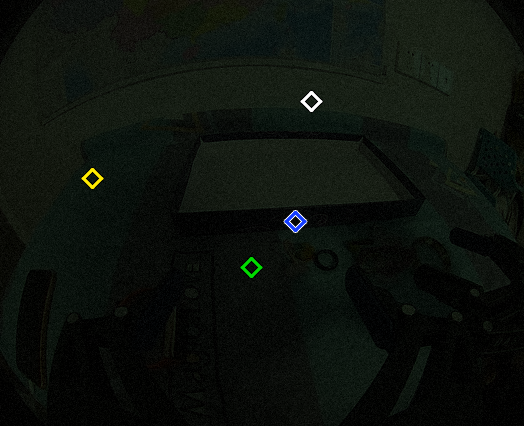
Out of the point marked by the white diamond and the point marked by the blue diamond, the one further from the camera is the point marked by the white diamond.
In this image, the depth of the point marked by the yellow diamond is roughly 274 mm.
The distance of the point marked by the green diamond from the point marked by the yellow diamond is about 349 mm.
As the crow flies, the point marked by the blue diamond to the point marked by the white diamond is 314 mm.
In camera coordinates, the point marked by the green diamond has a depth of 170 mm.
